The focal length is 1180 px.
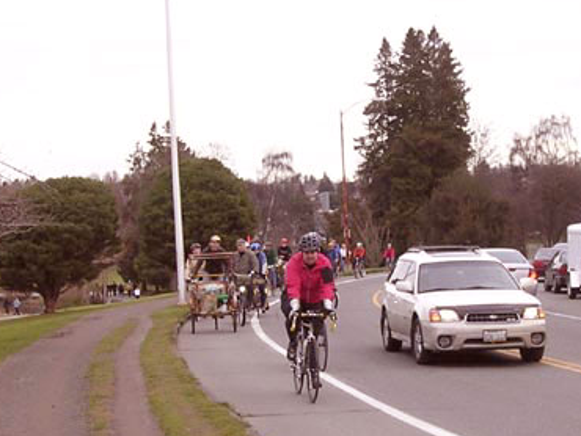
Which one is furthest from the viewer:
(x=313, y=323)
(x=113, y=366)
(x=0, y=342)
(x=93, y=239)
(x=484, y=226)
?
(x=484, y=226)

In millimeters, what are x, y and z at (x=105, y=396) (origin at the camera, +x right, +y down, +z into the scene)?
(-2231, 2163, 14302)

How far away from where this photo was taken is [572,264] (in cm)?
3720

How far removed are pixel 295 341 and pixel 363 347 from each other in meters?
6.45

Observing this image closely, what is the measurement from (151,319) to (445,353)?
1207cm

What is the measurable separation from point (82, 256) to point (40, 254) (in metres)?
2.07

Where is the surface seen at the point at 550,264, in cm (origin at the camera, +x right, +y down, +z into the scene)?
(938, 166, 4197)

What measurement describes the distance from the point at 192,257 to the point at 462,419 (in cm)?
1365

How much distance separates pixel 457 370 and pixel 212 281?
9.48 meters

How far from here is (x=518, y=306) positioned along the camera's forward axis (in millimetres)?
17068

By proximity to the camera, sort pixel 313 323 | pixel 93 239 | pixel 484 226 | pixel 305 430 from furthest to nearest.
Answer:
pixel 484 226 > pixel 93 239 > pixel 313 323 > pixel 305 430

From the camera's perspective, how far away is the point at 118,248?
5486 centimetres

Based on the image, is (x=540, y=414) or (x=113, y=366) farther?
(x=113, y=366)

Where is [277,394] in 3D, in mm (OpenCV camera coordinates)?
(-167, 2200, 14575)

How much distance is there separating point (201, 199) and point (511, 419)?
169 feet

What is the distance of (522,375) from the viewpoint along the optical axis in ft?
51.8

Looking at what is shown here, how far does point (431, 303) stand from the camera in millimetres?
17340

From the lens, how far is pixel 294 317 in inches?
570

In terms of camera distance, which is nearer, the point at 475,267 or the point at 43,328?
the point at 475,267

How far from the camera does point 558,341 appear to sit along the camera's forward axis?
68.8 ft

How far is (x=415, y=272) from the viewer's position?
18.7 meters

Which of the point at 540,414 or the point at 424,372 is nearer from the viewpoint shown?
the point at 540,414

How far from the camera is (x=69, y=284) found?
54802mm
